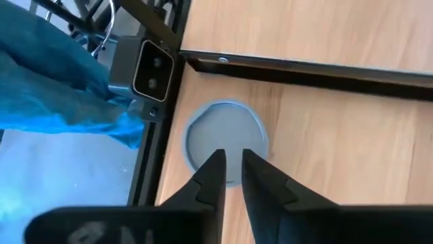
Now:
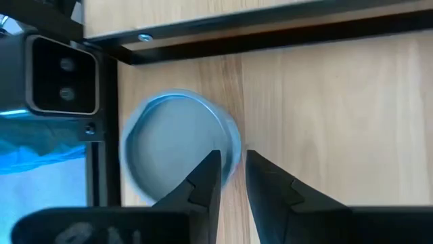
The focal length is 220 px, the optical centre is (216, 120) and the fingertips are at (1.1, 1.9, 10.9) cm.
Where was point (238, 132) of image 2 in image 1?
[268, 141]
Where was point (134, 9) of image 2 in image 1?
[221, 39]
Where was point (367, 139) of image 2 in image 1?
[364, 171]
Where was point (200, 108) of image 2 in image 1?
[249, 117]
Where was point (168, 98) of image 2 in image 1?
[226, 104]
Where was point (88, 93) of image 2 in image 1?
[163, 85]
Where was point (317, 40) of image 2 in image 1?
[345, 89]
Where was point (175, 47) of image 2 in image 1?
[234, 66]
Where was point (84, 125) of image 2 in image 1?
[151, 107]
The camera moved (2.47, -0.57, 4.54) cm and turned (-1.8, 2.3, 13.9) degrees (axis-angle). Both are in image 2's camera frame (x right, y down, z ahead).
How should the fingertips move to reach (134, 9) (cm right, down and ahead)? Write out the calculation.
Match in image 1: (221, 39)
Lens distortion: small
With the camera's turn undone = (221, 39) rotated by (1.8, -2.3, -13.9) degrees = (192, 33)
Shift in x = 192 - 134 = 58 px
Pixels from centre = 192 - 216 = -24 px
Depth = (focal length * move right - pixels from centre * move ahead) / shift = (220 * 2.47 - (-24) * 4.54) / 58 = (543.4 - (-108.96)) / 58 = 652.36 / 58 = 11.2 cm
Right of the camera = (x - centre x) * depth / focal length = (134 - 216) * 11.2 / 220 = -4.2 cm
Down from the camera = (y - centre y) * depth / focal length = (9 - 120) * 11.2 / 220 = -5.7 cm
Offset = (right, down, depth) - fingertips = (-4.2, -5.7, 11.2) - (1.1, 1.9, 10.9) = (-5.3, -7.6, 0.3) cm
If I closed now, would that point be between the fingertips? no
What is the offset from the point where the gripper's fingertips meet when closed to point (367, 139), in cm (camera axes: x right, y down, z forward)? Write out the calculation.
Match in image 1: (364, 171)
Lens distortion: small, but the shift is too small to rely on once the turn is undone
Estimated depth ≈ 12.0 cm
Right of the camera = (x - centre x) * depth / focal length = (367 - 216) * 12.0 / 220 = 8.2 cm
Down from the camera = (y - centre y) * depth / focal length = (139 - 120) * 12.0 / 220 = 1.0 cm
Offset = (right, down, depth) - fingertips = (8.2, 1.0, 12.0) - (1.1, 1.9, 10.9) = (7.1, -0.9, 1.1) cm
If I closed now, would that point be between the fingertips? no
